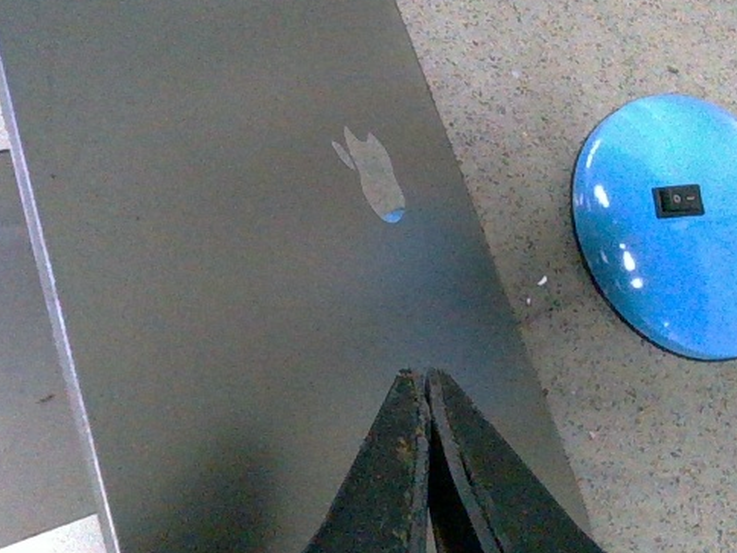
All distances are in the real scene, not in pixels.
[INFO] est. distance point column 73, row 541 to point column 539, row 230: 228 millimetres
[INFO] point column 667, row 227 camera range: 283 millimetres
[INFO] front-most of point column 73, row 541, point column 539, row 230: point column 73, row 541
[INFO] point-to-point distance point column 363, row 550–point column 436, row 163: 223 millimetres
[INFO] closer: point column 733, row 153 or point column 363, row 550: point column 363, row 550
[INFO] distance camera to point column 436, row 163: 270 millimetres
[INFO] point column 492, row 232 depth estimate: 283 millimetres
